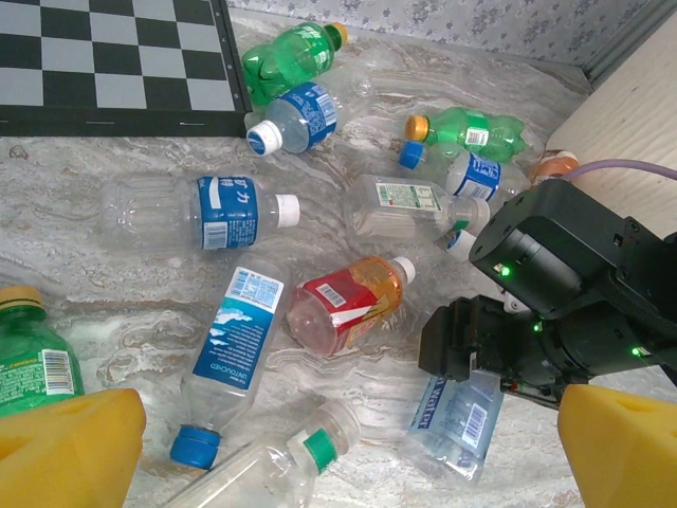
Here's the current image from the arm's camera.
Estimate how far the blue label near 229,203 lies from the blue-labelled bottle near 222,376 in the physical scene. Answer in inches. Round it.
5

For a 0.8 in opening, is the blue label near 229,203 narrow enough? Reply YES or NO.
NO.

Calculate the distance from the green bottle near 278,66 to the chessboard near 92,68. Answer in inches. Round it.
7

